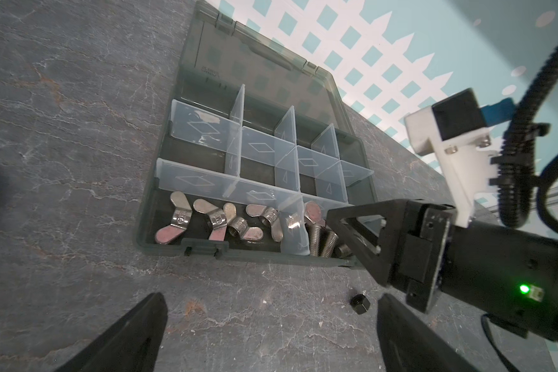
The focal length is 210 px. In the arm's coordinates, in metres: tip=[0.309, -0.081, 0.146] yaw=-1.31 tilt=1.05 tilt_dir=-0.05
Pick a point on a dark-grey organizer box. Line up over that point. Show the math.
Dark-grey organizer box: pixel (240, 68)
Spot straight below the gripper: (197, 312)
Error right in the picture ≈ 0.018 m
Error up in the picture ≈ 0.333 m
Picture right, in the arm's axes = (cos(yaw), sin(yaw)) = (cos(-1.31), sin(-1.31)) = (0.258, -0.966)
Picture up, in the arm's axes = (-sin(yaw), cos(yaw)) = (0.966, 0.258)
Move = error right × picture right + error up × picture up = 0.018 × (0.258, -0.966) + 0.333 × (0.966, 0.258) = (0.326, 0.069) m
Target = tip + move = (0.309, -0.081) + (0.326, 0.069) = (0.635, -0.012) m
Length of the move = √(0.326² + 0.069²) = 0.333 m
Lined up already (within 0.02 m)? 0.333 ≥ 0.02, so no
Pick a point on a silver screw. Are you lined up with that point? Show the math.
Silver screw: pixel (327, 246)
Spot straight below the gripper: (197, 312)
Error right in the picture ≈ 0.153 m
Error up in the picture ≈ 0.068 m
Picture right, in the arm's axes = (cos(yaw), sin(yaw)) = (cos(-1.31), sin(-1.31)) = (0.258, -0.966)
Picture up, in the arm's axes = (-sin(yaw), cos(yaw)) = (0.966, 0.258)
Move = error right × picture right + error up × picture up = 0.153 × (0.258, -0.966) + 0.068 × (0.966, 0.258) = (0.105, -0.130) m
Target = tip + move = (0.309, -0.081) + (0.105, -0.130) = (0.414, -0.211) m
Length of the move = √(0.105² + (-0.130)²) = 0.167 m
Lined up (within 0.02 m)? 0.167 ≥ 0.02, so no
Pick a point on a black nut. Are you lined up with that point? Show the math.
Black nut: pixel (359, 302)
Spot straight below the gripper: (197, 312)
Error right in the picture ≈ 0.201 m
Error up in the picture ≈ 0.007 m
Picture right, in the arm's axes = (cos(yaw), sin(yaw)) = (cos(-1.31), sin(-1.31)) = (0.258, -0.966)
Picture up, in the arm's axes = (-sin(yaw), cos(yaw)) = (0.966, 0.258)
Move = error right × picture right + error up × picture up = 0.201 × (0.258, -0.966) + 0.007 × (0.966, 0.258) = (0.059, -0.192) m
Target = tip + move = (0.309, -0.081) + (0.059, -0.192) = (0.368, -0.273) m
Length of the move = √(0.059² + (-0.192)²) = 0.201 m
Lined up (within 0.02 m)? 0.201 ≥ 0.02, so no
